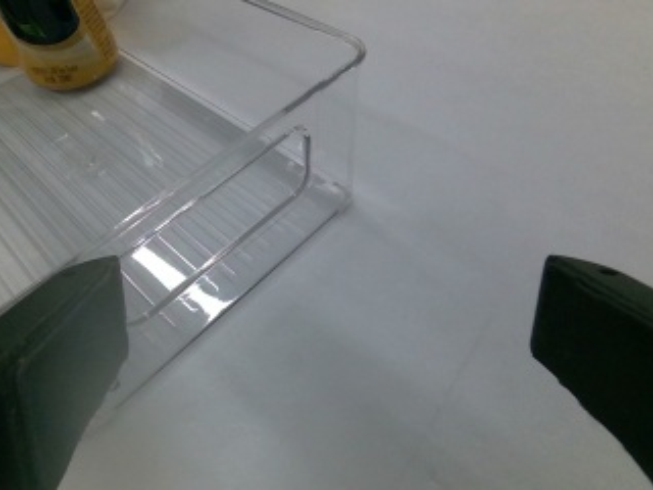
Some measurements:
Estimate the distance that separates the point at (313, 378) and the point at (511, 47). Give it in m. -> About 0.243 m, straight-line.
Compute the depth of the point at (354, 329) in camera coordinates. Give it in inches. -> Estimated at 6.8 in.
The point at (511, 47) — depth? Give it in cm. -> The depth is 28.6 cm.
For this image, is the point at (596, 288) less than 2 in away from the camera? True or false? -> False
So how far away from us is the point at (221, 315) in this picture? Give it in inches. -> 6.9 in or so.
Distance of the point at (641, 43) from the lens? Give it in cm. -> I'd say 28.4 cm.
